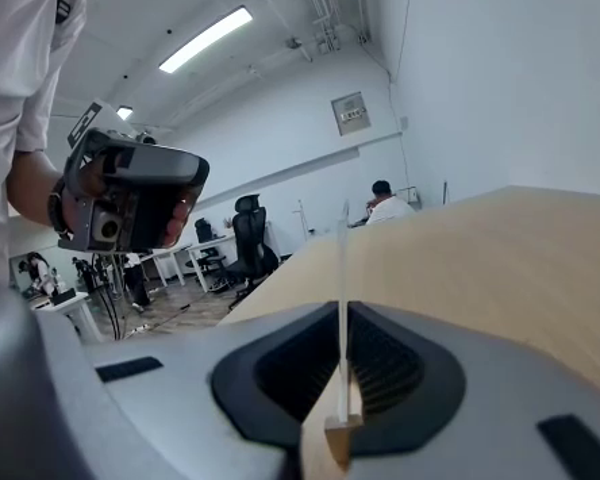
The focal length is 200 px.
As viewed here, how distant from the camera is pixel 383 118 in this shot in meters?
2.234

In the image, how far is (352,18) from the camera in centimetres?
158.3

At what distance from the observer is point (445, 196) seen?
1.521 meters

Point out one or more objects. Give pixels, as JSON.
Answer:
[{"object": "card", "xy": [342, 269]}, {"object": "holder block", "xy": [338, 442]}]

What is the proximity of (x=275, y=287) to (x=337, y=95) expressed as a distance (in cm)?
283.7

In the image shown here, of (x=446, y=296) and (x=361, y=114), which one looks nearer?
(x=446, y=296)

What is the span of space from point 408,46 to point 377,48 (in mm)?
1394

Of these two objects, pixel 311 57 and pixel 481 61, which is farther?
pixel 311 57

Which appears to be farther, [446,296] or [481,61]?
[481,61]

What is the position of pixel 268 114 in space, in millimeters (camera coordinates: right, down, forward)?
(-556, -1893, 2796)

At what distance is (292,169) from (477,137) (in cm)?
257.7

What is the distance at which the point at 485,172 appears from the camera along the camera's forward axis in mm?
761

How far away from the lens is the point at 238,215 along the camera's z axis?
1.985m

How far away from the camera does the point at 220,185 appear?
3496 millimetres

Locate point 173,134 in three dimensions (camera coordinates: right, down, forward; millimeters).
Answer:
(-2645, -1989, 3593)

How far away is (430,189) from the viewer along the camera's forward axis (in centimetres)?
190.8

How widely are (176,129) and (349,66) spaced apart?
136.65 inches

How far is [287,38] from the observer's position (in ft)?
6.581
